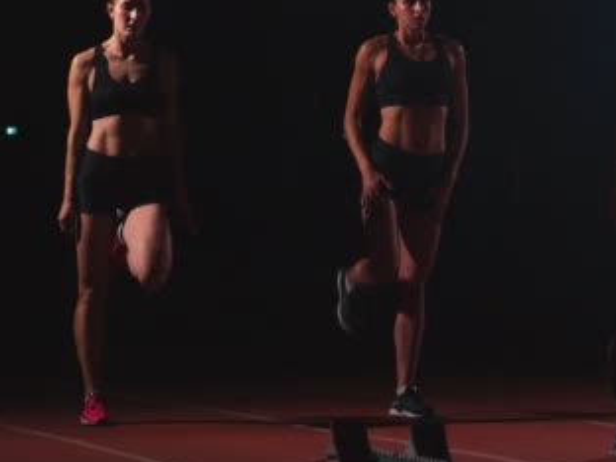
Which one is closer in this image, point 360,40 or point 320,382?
point 320,382

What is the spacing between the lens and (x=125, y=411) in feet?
32.9

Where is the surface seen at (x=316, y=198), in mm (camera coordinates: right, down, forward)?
(82, -301, 20594)

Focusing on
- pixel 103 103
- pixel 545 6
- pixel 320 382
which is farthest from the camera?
pixel 545 6

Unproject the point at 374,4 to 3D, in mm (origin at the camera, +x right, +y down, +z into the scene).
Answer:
(571, -1954, 19210)

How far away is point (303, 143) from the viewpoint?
20688 mm

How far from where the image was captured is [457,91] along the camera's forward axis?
974 cm

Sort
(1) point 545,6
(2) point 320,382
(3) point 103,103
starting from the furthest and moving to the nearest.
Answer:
(1) point 545,6
(2) point 320,382
(3) point 103,103

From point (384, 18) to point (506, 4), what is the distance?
1.23m

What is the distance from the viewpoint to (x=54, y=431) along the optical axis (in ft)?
29.5

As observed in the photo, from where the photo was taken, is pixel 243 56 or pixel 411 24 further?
pixel 243 56

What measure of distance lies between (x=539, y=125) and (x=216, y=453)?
38.4 feet

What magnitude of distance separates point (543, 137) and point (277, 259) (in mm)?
2929

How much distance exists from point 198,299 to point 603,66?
413 cm

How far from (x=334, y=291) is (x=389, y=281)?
401 inches

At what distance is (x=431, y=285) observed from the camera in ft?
65.3

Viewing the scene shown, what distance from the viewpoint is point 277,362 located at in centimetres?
1349

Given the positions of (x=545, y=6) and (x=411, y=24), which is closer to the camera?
(x=411, y=24)

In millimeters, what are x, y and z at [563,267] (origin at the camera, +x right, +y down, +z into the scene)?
(2301, 330, 19967)

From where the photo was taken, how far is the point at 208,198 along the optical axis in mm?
20858

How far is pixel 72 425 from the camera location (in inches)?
364

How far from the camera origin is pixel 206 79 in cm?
2100

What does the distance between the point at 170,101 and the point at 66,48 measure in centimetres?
1154
